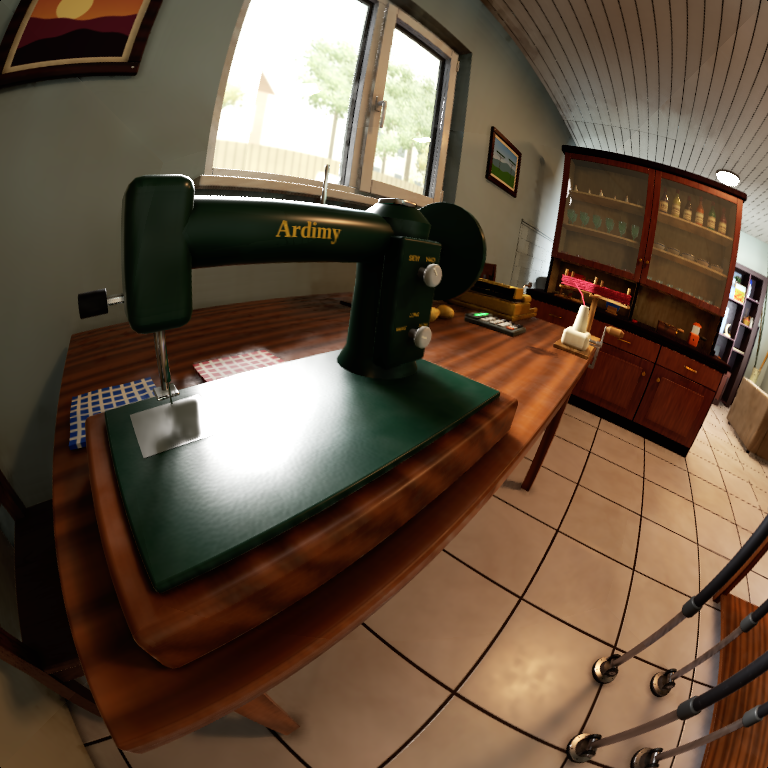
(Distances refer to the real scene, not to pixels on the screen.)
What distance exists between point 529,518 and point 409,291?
4.143ft

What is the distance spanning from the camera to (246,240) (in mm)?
198

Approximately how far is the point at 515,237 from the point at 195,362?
7.917 ft

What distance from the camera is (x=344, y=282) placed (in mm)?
1182

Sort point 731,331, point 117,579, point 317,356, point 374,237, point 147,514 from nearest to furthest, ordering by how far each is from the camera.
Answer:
point 117,579
point 147,514
point 374,237
point 317,356
point 731,331

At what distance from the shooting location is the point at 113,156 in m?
0.45

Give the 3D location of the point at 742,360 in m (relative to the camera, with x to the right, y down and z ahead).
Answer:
(5.251, -0.344, 2.688)

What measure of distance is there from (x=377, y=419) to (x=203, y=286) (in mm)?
779

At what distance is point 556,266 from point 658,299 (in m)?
0.94

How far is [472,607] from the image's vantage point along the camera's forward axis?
0.84 m

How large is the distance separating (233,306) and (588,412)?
2.52m

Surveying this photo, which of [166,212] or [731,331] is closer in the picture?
[166,212]

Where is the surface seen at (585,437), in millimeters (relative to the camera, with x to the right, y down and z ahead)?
(1348, 358, 1884)

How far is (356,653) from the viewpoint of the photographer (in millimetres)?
677

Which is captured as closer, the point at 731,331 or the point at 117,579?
the point at 117,579

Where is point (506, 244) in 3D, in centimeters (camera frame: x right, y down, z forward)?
(88.5, -100.8, 210.4)

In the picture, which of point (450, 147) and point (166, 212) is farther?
point (450, 147)

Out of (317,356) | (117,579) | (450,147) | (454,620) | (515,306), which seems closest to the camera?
(117,579)

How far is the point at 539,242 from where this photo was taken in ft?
8.59

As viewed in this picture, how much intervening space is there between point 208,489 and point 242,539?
46 millimetres

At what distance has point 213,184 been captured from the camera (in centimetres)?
64.0

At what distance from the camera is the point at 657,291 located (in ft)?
6.33

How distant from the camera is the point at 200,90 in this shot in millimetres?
510
